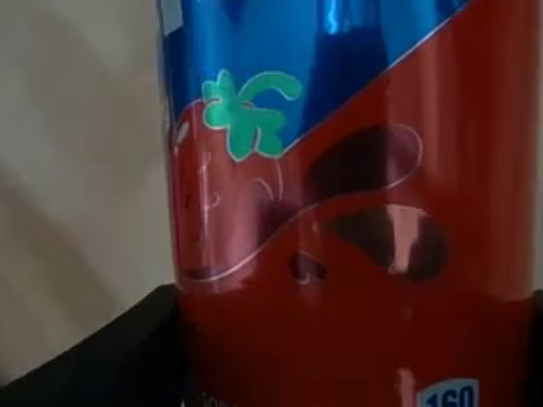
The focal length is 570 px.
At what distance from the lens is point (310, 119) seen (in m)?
0.076

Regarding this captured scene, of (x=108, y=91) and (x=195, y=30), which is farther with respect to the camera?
(x=108, y=91)

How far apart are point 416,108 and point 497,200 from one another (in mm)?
19

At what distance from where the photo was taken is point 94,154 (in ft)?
0.852

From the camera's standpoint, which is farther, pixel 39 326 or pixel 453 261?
pixel 39 326

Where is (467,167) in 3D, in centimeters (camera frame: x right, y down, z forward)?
(2.7, -0.5, 7.8)

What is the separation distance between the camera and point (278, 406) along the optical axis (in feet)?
0.270

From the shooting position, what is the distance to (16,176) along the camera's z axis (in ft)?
0.928

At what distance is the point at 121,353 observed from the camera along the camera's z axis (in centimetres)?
7.6

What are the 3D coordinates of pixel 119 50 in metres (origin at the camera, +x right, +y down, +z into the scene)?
(-0.065, -0.066, 0.254)

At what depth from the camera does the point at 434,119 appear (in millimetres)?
76

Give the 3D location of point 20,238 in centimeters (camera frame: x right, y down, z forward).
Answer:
(-11.9, 1.7, 28.1)

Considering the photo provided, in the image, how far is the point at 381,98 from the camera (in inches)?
2.96

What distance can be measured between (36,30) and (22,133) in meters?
0.048

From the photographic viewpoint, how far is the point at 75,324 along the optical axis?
263 mm

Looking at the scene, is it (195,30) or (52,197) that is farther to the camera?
(52,197)

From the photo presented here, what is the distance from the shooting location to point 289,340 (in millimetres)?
81

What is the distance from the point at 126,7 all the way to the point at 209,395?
8.13 inches

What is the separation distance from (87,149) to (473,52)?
0.707 ft

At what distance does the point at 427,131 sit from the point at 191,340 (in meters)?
0.048

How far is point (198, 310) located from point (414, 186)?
3.8cm
